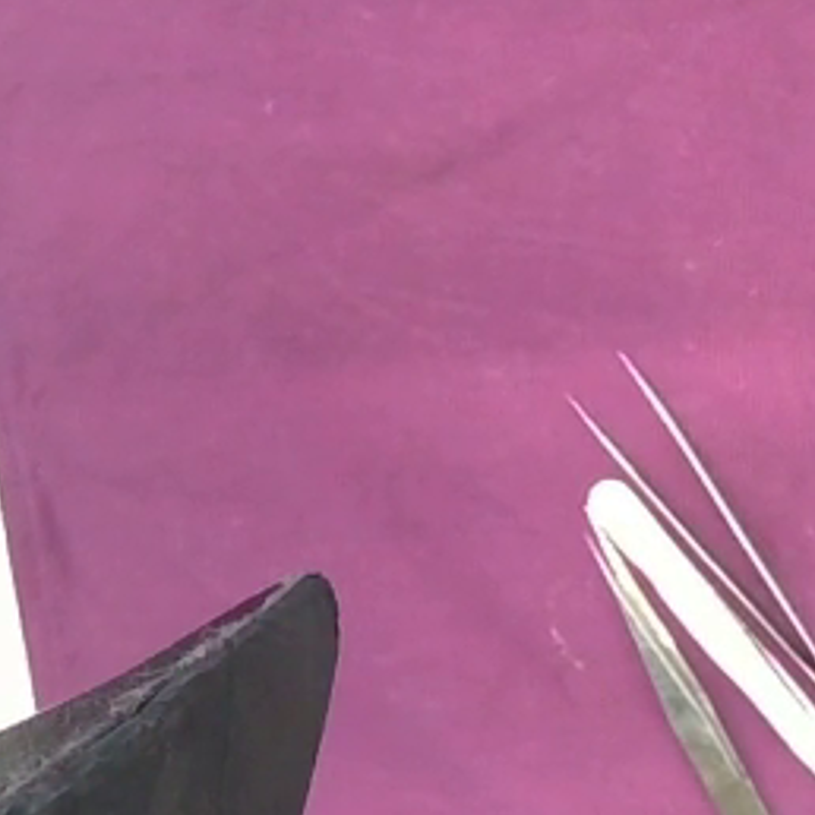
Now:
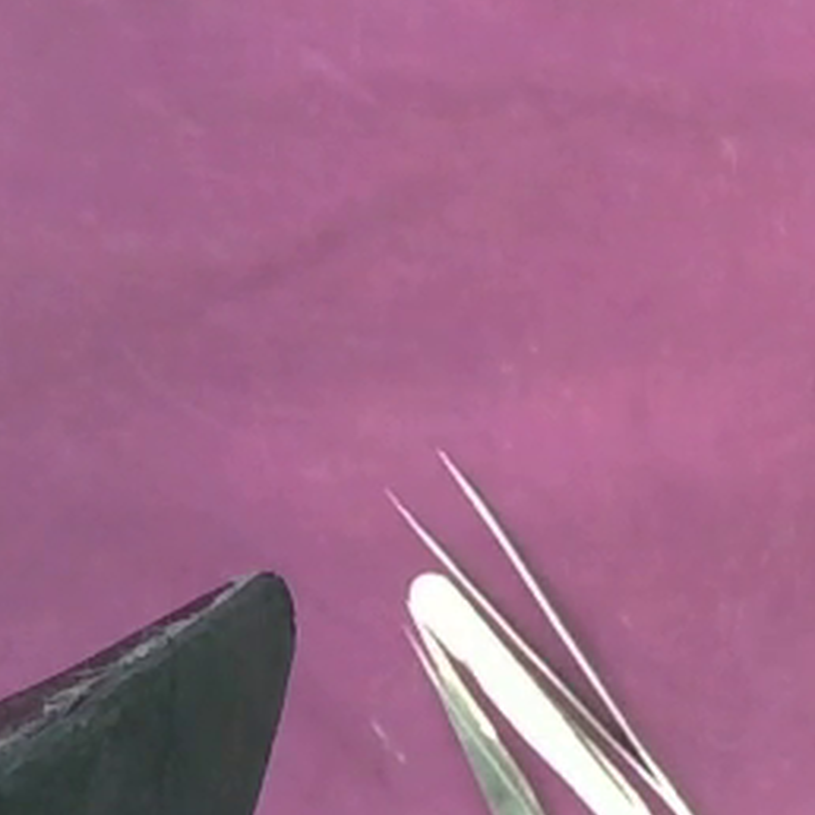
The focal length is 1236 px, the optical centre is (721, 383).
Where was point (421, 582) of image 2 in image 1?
[600, 488]
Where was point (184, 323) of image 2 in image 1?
[364, 217]
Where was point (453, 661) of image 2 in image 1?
[632, 569]
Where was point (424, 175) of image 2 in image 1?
[606, 60]
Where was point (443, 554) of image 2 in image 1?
[623, 459]
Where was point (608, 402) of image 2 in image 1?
[795, 302]
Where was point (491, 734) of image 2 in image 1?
[669, 644]
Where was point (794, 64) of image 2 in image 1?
out of view
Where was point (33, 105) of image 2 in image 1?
out of view
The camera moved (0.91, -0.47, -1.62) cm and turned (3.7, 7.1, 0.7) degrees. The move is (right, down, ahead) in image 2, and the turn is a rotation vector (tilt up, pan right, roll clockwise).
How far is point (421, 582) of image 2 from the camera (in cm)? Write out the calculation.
Match in image 1: (600, 488)
Lens distortion: small
With the camera's turn undone = (600, 488) rotated by (-3.7, -7.1, -0.7) degrees = (443, 574)
Shift in x = 443 - 421 = 22 px
Pixels from centre = 443 - 721 = -278 px
Depth = (focal length × move right - pixels from centre × move ahead) / shift = (1236 × 0.91 - (-278) × (-1.62)) / 22 = (1124.76 - 450.36) / 22 = 674.4 / 22 = 30.7 cm
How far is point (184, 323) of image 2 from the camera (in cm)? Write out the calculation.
Match in image 1: (364, 217)
Lens distortion: small
With the camera's turn undone = (364, 217) rotated by (-3.7, -7.1, -0.7) degrees = (192, 298)
Shift in y = 298 - 323 = -25 px
Pixels from centre = 298 - 383 = -85 px
Depth = (focal length × move down - pixels from centre × move ahead) / shift = (1236 × (-0.47) - (-85) × (-1.62)) / (-25) = (-580.92 - 137.7) / (-25) = -718.62 / (-25) = 28.7 cm
